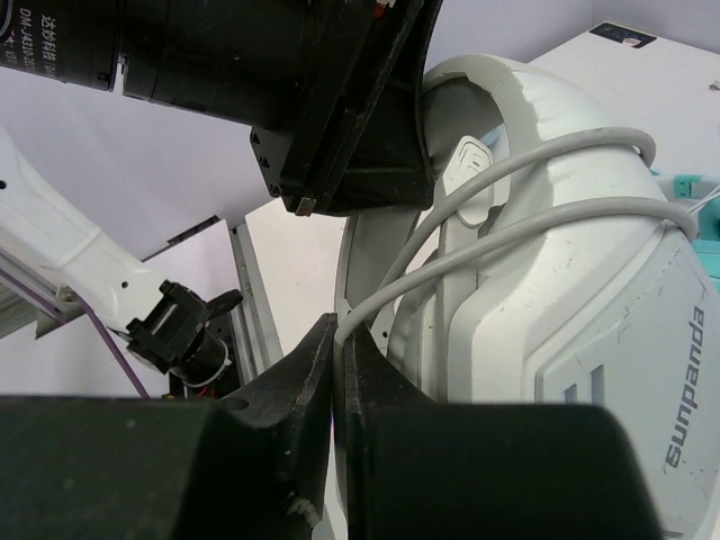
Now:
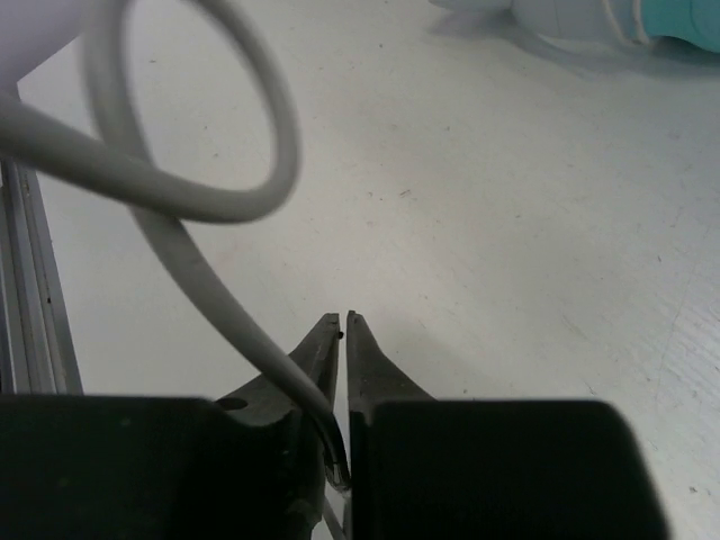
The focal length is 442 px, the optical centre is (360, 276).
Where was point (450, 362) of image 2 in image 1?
hidden
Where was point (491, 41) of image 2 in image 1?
hidden
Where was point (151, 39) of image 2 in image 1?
hidden
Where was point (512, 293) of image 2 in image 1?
hidden
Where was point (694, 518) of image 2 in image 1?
out of view
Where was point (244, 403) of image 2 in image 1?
on the gripper
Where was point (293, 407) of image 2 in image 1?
on the gripper
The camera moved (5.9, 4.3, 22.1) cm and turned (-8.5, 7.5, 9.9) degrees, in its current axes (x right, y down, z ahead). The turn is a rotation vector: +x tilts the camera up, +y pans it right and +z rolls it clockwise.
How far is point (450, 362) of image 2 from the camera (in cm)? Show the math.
In image 1: hidden, so can't triangulate
Depth ~ 18.1 cm
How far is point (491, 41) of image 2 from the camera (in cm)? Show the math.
In image 1: hidden, so can't triangulate
Depth ~ 25.8 cm
